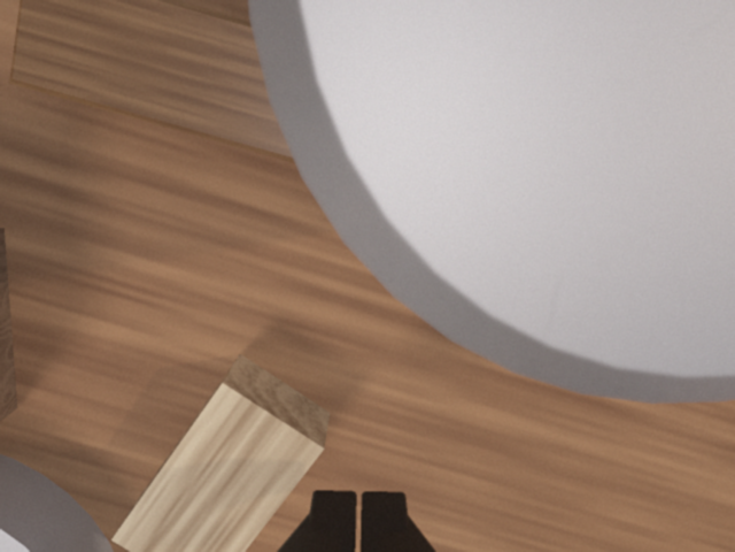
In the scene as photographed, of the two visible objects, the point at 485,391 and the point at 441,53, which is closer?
the point at 441,53

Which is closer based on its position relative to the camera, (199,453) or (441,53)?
(441,53)

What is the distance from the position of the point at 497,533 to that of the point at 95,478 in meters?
0.12

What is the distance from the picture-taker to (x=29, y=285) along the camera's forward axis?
170mm

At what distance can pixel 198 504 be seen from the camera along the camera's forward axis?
0.534 feet

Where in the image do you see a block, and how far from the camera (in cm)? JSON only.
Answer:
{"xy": [229, 467], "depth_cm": 16.0}

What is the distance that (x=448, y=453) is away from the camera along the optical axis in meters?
0.18

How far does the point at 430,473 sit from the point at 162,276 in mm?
97

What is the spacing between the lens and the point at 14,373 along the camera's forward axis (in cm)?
17.6

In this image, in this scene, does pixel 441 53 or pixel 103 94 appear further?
pixel 103 94

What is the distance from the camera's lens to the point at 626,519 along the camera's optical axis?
0.608 ft

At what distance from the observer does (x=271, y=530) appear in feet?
0.62

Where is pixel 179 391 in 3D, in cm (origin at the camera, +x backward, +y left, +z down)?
(-17.7, 5.5, 3.4)

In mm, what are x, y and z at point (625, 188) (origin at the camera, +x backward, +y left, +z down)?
(-41, -17, -6)

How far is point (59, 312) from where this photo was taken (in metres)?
0.17

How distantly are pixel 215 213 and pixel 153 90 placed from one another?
0.130ft

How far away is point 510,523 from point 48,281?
153 millimetres

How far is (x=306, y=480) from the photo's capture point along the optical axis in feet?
0.60

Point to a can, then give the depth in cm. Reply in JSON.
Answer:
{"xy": [530, 175], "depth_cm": 4.1}
